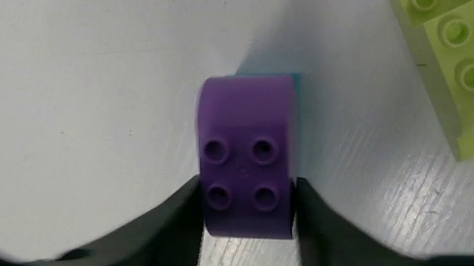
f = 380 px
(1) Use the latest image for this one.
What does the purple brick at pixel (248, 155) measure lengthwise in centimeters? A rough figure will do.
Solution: A ruler laid along the purple brick at pixel (248, 155) would read about 6 centimetres.
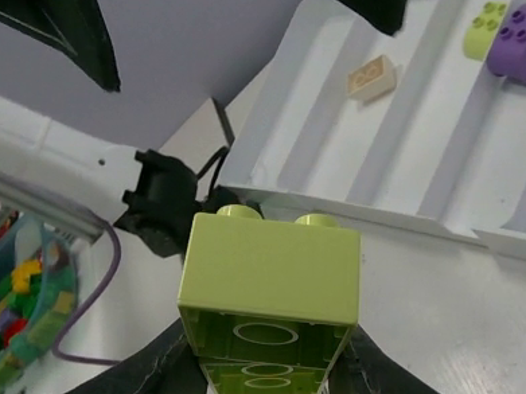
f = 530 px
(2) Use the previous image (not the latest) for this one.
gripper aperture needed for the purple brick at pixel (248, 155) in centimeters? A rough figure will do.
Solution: Edge to edge, the purple brick at pixel (248, 155) spans 3 centimetres.
